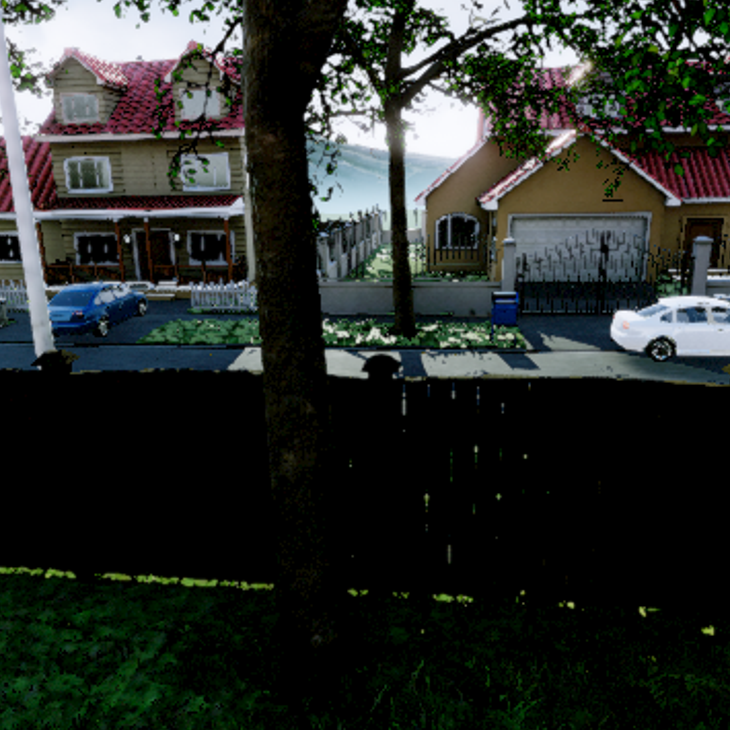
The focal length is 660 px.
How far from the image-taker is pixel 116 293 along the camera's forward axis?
72.2 feet

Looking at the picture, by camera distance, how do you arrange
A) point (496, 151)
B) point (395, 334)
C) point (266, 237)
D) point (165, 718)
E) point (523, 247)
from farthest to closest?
point (496, 151) → point (523, 247) → point (395, 334) → point (165, 718) → point (266, 237)

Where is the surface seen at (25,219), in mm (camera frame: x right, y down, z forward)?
(-5166, -2230, 9942)

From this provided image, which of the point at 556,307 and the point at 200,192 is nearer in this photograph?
the point at 556,307

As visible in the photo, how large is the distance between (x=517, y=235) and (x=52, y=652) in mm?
22712

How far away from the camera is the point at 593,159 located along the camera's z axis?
24452 mm

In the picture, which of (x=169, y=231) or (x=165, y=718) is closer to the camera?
(x=165, y=718)

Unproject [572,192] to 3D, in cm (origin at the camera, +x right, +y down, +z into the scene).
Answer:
(775, -647, 2483)

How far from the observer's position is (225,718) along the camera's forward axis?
5322 millimetres

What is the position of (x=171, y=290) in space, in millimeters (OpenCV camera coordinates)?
(-7591, -2925, 25719)

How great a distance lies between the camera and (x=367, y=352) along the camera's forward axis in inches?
710

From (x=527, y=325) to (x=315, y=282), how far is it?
16.3m

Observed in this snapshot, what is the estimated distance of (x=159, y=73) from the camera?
2831cm

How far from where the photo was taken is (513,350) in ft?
59.3

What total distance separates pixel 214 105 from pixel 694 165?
66.7 ft

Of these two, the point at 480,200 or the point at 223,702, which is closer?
the point at 223,702

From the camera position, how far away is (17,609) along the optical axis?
22.3 feet

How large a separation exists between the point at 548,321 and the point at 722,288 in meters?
5.64

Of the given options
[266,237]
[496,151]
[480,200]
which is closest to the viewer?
[266,237]

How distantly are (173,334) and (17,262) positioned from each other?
45.5ft

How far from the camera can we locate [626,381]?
6131mm

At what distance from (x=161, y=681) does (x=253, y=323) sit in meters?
15.8

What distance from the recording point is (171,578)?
24.3ft
